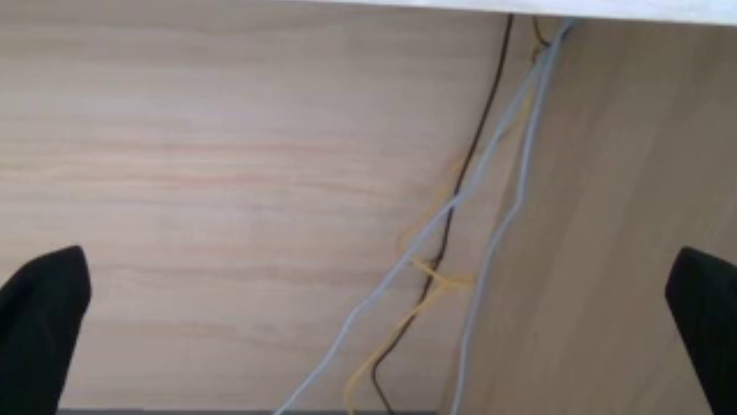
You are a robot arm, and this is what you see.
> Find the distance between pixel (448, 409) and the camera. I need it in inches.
That's 43.5 in.
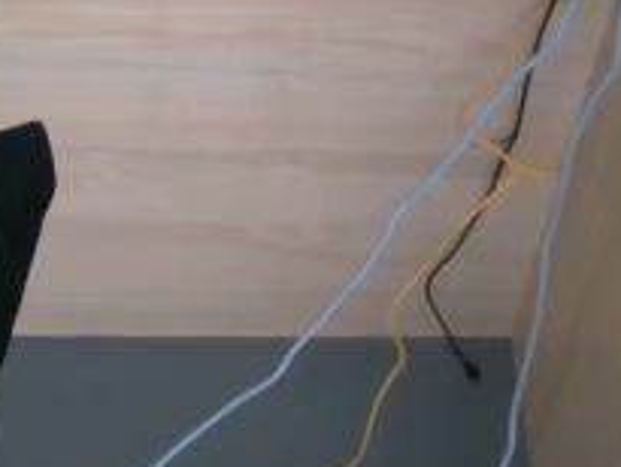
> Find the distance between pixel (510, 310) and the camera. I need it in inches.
That's 45.3 in.
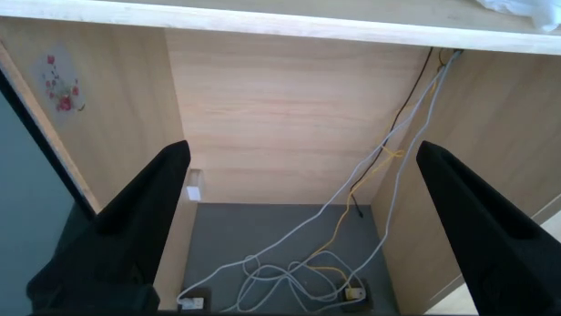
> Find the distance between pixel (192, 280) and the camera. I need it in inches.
That's 39.2 in.
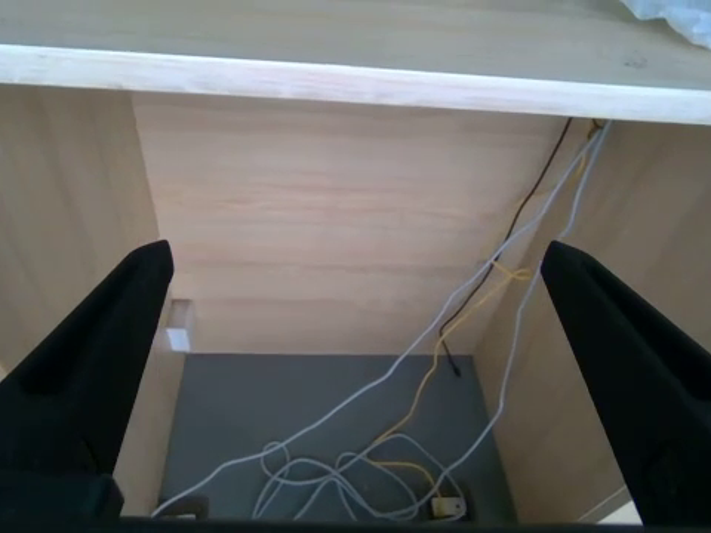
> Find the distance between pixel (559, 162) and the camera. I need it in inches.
That's 32.5 in.
